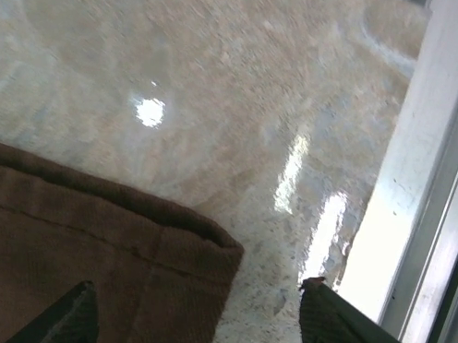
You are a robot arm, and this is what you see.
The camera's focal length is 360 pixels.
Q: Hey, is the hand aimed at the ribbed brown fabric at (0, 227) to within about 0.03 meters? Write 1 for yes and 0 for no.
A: 0
